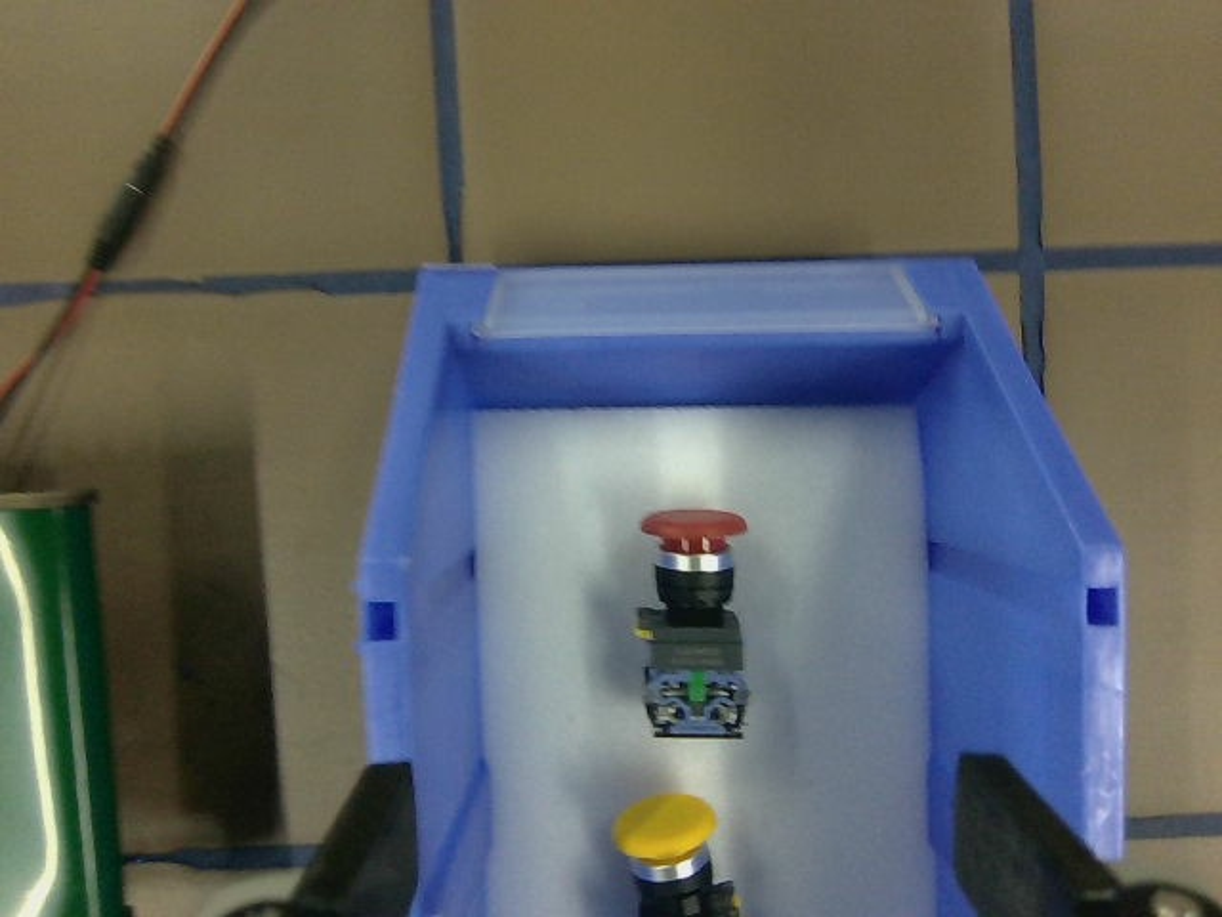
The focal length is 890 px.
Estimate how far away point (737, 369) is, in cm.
31.9
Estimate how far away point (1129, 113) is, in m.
0.36
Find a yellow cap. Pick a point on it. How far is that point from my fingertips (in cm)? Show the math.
Where the fingertips would meet: pixel (680, 778), depth ≈ 16.0 cm
Yellow cap: pixel (663, 830), depth ≈ 31.8 cm
Ahead = object depth - fingertip depth = 31.8 - 16.0 = 15.8 cm
Right of the fingertips ≈ 0.6 cm
Down from the fingertips ≈ 7.5 cm
Total distance = √(ahead² + right² + down²) = √(15.8² + 0.6² + 7.5²) = 17.5 cm
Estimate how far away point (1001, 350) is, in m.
0.29
